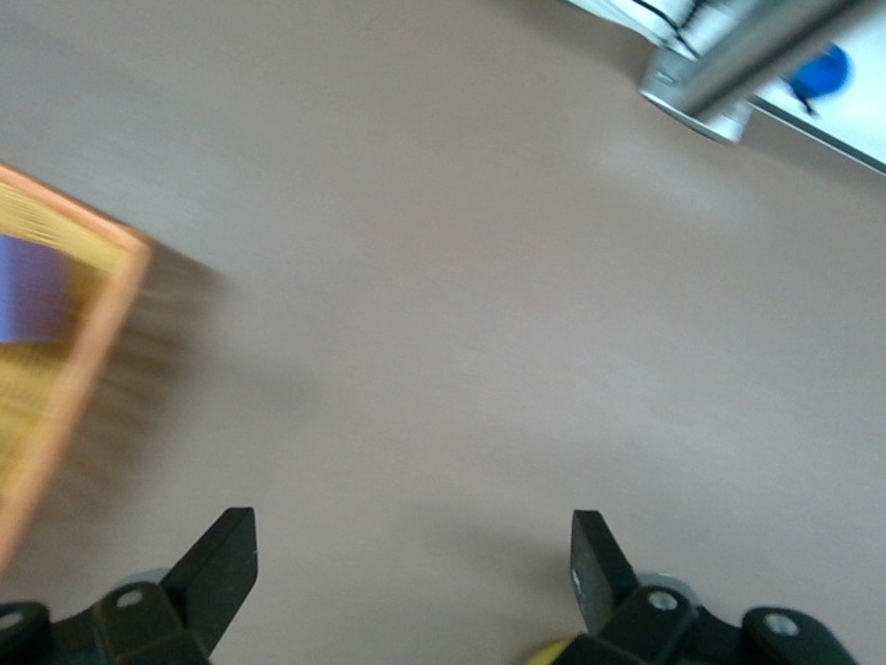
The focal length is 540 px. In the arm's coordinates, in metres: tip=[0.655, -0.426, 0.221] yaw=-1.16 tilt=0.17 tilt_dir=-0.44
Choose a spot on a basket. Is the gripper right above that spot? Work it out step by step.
Basket: pixel (47, 380)
Spot straight below the gripper: (393, 433)
Gap right in the image ≈ -0.226 m
Gap up in the image ≈ 0.045 m
Image right, in the arm's axes = (cos(yaw), sin(yaw)) = (cos(-1.16), sin(-1.16)) = (0.399, -0.917)
Image up, in the arm's axes = (-sin(yaw), cos(yaw)) = (0.917, 0.399)
Move = gap right * image right + gap up * image up = -0.226 * (0.399, -0.917) + 0.045 * (0.917, 0.399) = (-0.049, 0.225) m
New position = tip + move = (0.655, -0.426) + (-0.049, 0.225) = (0.606, -0.201) m
Length of the move = sqrt((-0.049)^2 + 0.225^2) = 0.230 m
Lined up (within 0.02 m)? 0.230 >= 0.02, so no
